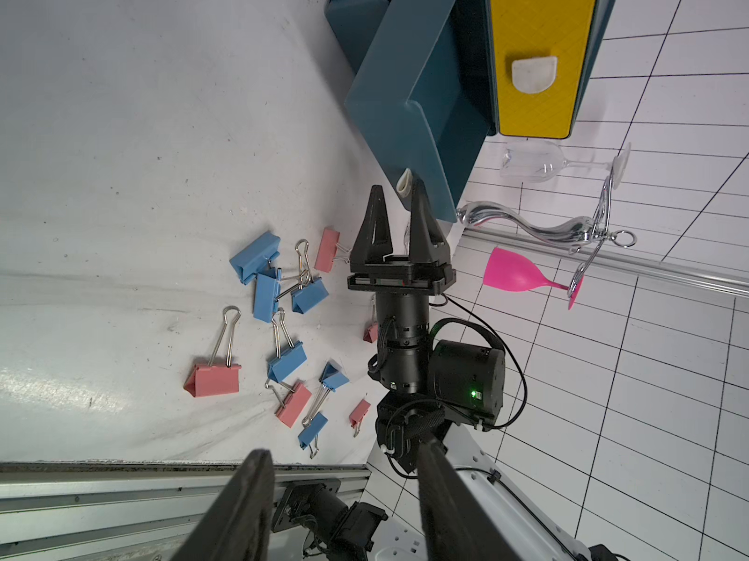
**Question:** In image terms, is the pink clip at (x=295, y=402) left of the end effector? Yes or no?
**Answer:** Yes

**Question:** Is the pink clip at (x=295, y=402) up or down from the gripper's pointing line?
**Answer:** Down

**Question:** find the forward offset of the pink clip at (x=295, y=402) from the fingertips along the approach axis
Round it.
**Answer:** Around 10 inches

